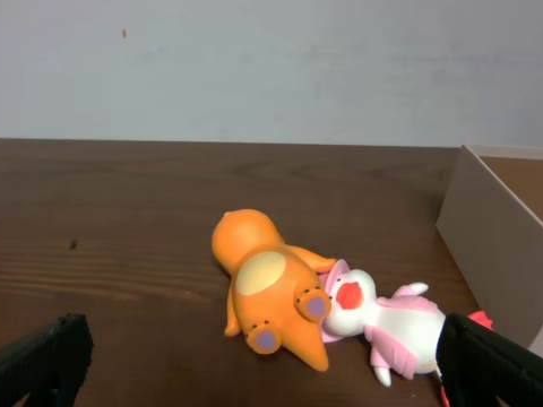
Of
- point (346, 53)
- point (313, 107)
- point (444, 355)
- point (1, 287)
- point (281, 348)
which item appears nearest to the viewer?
point (444, 355)

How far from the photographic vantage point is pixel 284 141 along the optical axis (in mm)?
617

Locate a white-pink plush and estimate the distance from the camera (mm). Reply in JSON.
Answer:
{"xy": [391, 329], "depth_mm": 258}

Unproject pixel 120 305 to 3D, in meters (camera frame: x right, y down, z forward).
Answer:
(-0.130, 0.088, 0.311)

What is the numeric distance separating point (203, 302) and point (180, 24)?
1.309 ft

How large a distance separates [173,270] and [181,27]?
359 millimetres

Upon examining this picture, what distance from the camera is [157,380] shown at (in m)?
0.26

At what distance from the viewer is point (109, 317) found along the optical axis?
30.0 cm

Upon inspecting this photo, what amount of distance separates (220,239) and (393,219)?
8.80 inches

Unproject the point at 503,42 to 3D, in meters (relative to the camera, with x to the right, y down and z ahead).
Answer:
(0.334, -0.232, 0.535)

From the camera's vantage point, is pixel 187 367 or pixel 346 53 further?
pixel 346 53

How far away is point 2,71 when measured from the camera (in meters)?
0.54

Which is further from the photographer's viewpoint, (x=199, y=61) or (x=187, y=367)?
(x=199, y=61)

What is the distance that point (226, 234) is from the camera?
313 millimetres

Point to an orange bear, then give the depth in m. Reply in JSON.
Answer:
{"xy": [267, 287], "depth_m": 0.248}

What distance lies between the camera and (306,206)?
17.89 inches

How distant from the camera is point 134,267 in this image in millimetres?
352

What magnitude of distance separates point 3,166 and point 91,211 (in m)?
0.20

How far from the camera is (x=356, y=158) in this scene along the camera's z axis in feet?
1.89
